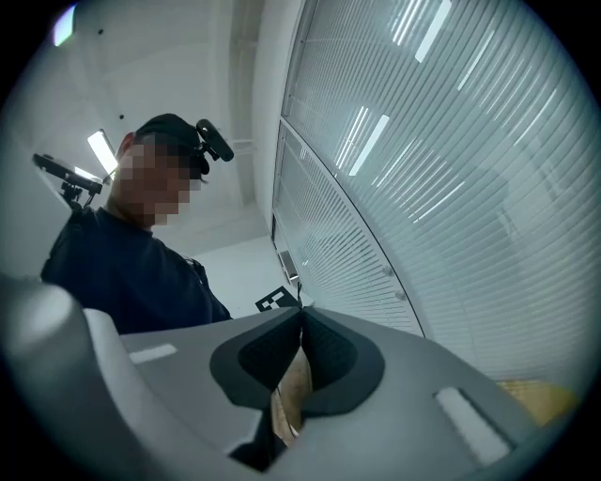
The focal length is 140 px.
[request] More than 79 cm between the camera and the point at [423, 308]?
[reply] No
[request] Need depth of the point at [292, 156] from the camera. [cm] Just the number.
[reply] 97
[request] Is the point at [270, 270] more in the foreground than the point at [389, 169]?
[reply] No
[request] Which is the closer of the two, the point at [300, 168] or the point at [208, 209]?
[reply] point at [300, 168]
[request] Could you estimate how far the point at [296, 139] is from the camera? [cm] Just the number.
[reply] 83
